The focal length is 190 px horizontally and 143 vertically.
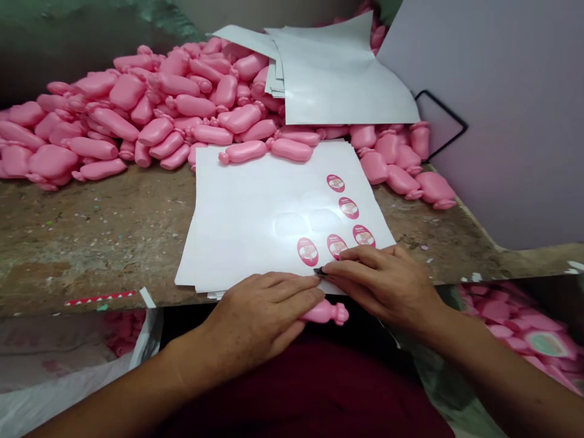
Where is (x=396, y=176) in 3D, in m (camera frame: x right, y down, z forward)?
(0.168, -0.094, 0.344)

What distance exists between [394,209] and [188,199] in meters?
0.339

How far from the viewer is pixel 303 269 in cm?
23.5

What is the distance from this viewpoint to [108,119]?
277mm

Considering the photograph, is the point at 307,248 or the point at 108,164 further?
the point at 108,164

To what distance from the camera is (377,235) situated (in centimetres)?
27.6

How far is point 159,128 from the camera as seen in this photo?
292mm

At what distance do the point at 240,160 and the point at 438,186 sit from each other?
327 mm

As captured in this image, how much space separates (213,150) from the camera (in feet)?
1.093

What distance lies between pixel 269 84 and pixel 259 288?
1.391ft

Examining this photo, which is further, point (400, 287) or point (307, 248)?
point (307, 248)

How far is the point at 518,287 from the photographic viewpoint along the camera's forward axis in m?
0.585

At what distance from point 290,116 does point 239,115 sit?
9.3 cm

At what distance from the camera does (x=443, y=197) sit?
329 millimetres

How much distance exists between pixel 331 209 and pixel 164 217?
261 mm

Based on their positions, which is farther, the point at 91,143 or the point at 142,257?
the point at 91,143

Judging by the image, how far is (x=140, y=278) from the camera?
0.229 metres

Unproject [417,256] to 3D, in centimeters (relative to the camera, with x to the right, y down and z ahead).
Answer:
(16.8, 6.8, 28.8)

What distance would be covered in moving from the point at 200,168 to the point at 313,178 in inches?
7.64

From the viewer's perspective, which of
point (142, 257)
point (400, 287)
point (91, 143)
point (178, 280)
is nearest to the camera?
point (400, 287)

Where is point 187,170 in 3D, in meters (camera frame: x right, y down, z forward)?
(-0.199, -0.122, 0.336)

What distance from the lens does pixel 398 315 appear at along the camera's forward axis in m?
0.180

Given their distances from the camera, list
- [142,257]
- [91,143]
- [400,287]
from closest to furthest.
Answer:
[400,287] → [142,257] → [91,143]
